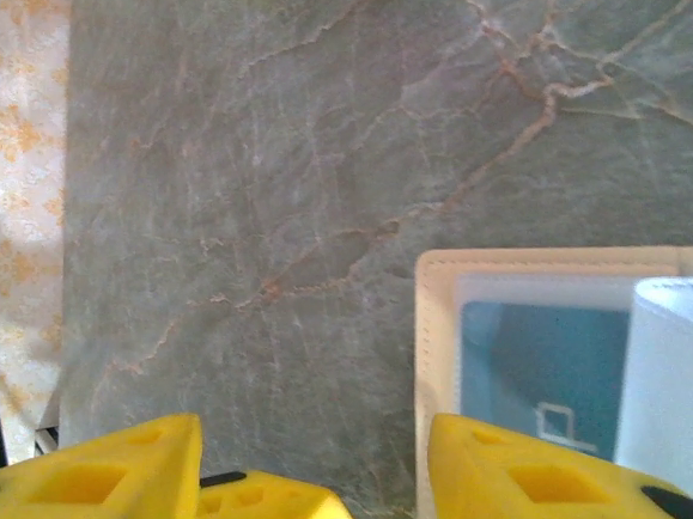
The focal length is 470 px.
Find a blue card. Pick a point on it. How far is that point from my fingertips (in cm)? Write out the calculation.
Where the fingertips would meet: pixel (316, 436), depth ≈ 9.3 cm
Blue card: pixel (542, 366), depth ≈ 10.5 cm
Ahead = object depth − fingertip depth = 10.5 − 9.3 = 1.2 cm
Right of the fingertips ≈ 5.1 cm
Down from the fingertips ≈ -1.1 cm
Straight-line distance = √(ahead² + right² + down²) = √(1.2² + 5.1² + (-1.1)²) = 5.4 cm
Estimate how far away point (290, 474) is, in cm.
18.3
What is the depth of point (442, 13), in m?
0.135
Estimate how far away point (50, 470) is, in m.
0.069
